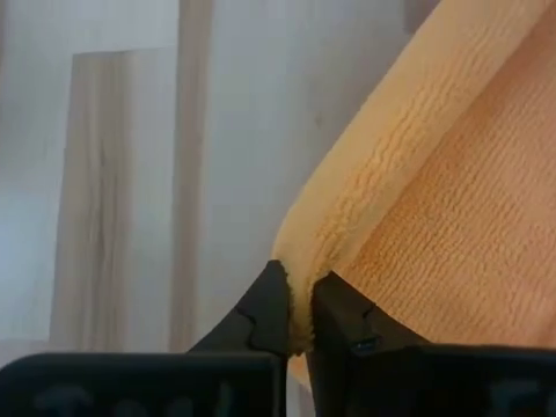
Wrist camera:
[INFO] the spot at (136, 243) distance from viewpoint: 6 inches
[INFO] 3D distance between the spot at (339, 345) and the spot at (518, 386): 1 inch
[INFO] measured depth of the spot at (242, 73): 6 inches
